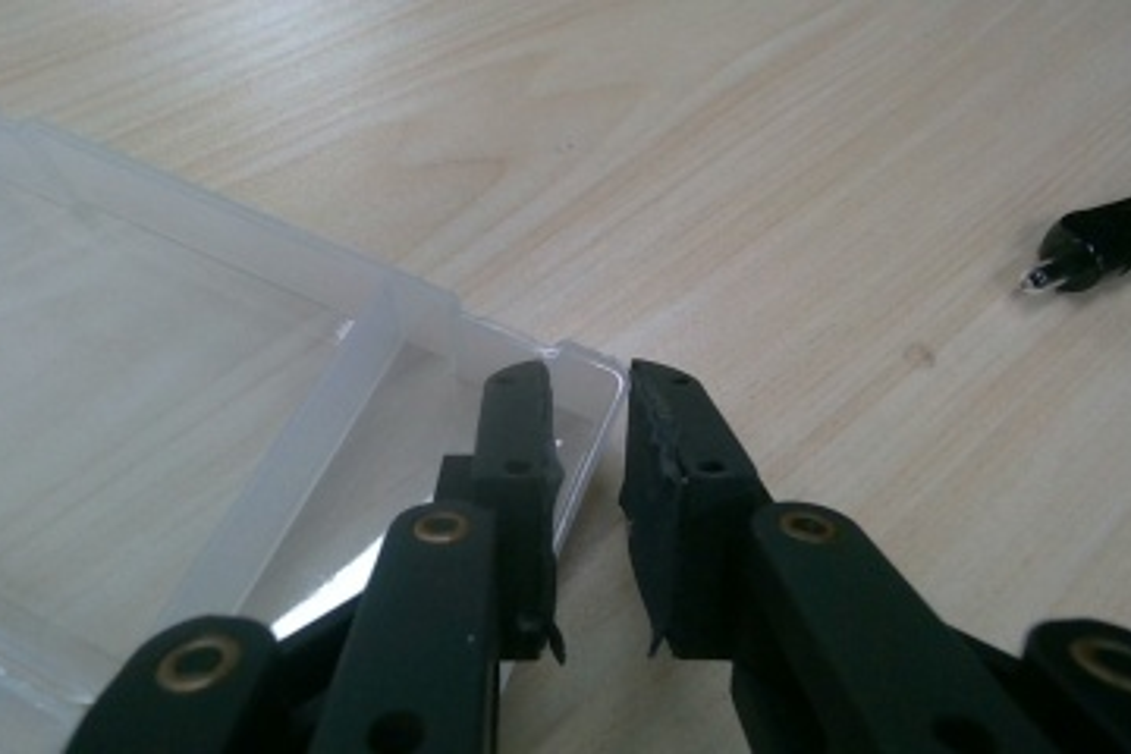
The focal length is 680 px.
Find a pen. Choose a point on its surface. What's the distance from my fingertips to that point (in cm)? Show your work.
Where the fingertips would meet: at (579, 422), depth: about 11.4 cm
Pen: at (1107, 240), depth: about 13.7 cm
Forward = object depth - fingertip depth = 13.7 - 11.4 = 2.3 cm
Right of the fingertips: about 10.9 cm
Down from the fingertips: about -3.5 cm
Distance = sqrt(forward^2 + right^2 + down^2) = sqrt(2.3^2 + 10.9^2 + (-3.5)^2) = 11.7 cm
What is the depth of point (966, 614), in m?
0.11
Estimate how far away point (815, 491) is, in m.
0.12
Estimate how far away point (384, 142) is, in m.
0.15
